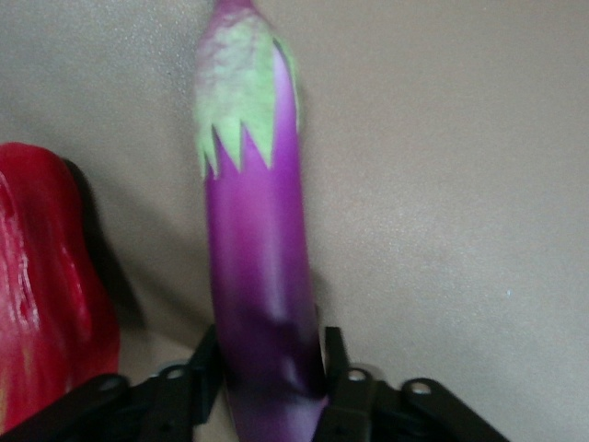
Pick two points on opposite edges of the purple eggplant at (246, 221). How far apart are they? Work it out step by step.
Actual size ≈ 3.4 cm
Endpoints: (208, 226), (303, 216)
Size in pixels = √((303 - 208)² + (226 - 216)²) = 96 px
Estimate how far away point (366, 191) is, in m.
0.155
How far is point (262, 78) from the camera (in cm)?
11.4
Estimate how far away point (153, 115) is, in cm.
14.3
